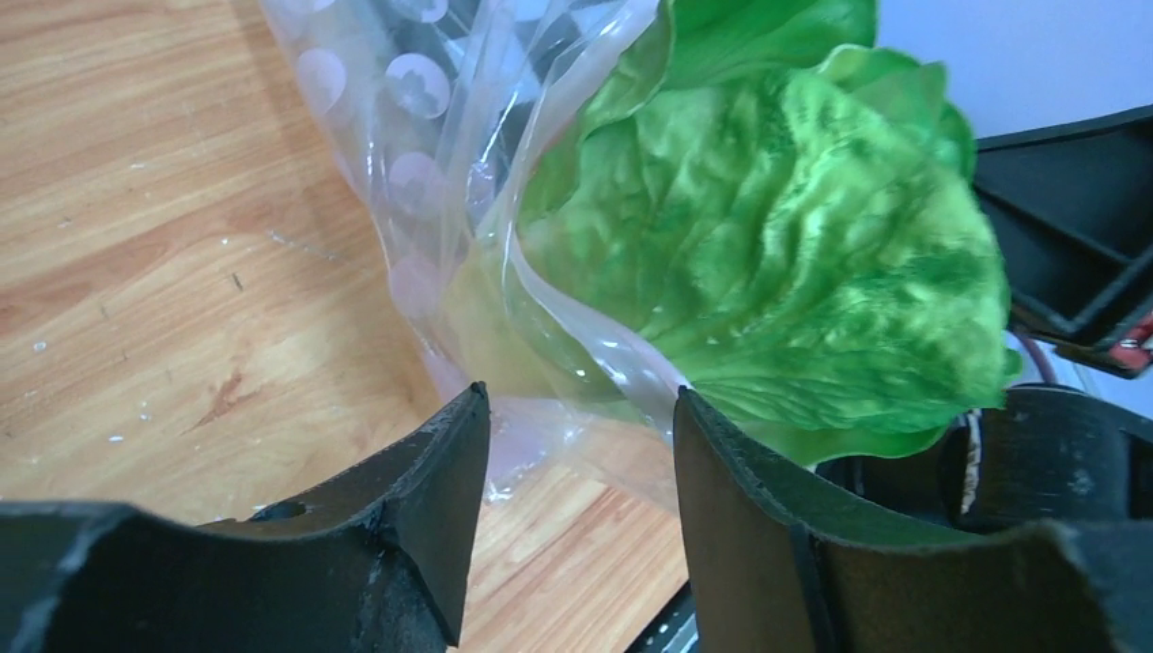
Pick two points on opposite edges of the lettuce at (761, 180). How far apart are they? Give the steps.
Physical size: about 13.8 cm
Edge pixels: (616, 71), (1017, 373)
Size in pixels = sqrt((1017 - 616)^2 + (373 - 71)^2) = 502 px
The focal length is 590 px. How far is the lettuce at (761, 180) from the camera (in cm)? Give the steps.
Distance = focal length * physical size / size in pixels = 590 * 13.8 / 502 = 16.2 cm
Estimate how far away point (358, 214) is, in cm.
26.2
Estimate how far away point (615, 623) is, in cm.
28.9
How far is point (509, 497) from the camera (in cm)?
27.4
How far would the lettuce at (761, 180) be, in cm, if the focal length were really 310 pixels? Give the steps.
Distance = focal length * physical size / size in pixels = 310 * 13.8 / 502 = 8.5 cm
